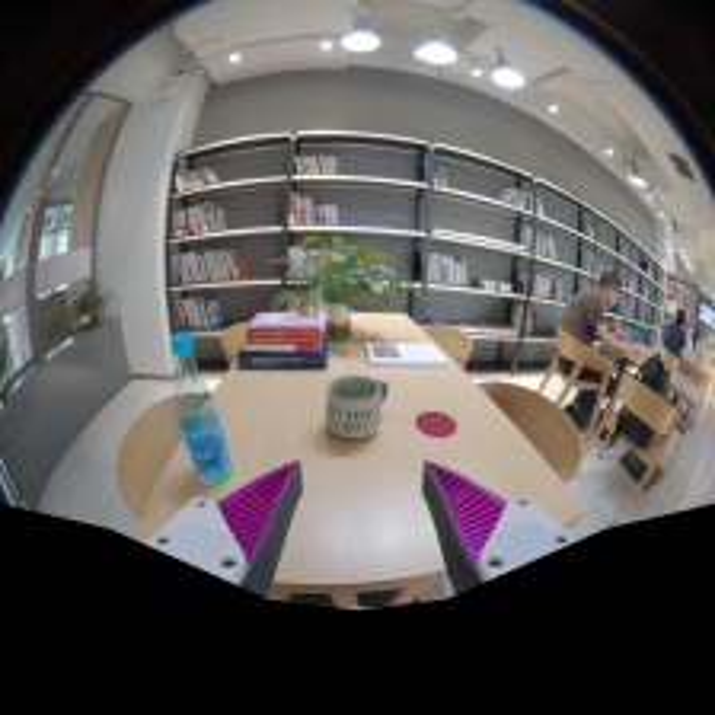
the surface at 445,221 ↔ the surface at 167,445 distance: 2.51 m
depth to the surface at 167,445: 0.55 m
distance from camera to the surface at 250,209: 2.01 m
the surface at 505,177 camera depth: 2.03 m
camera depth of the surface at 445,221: 2.20 m
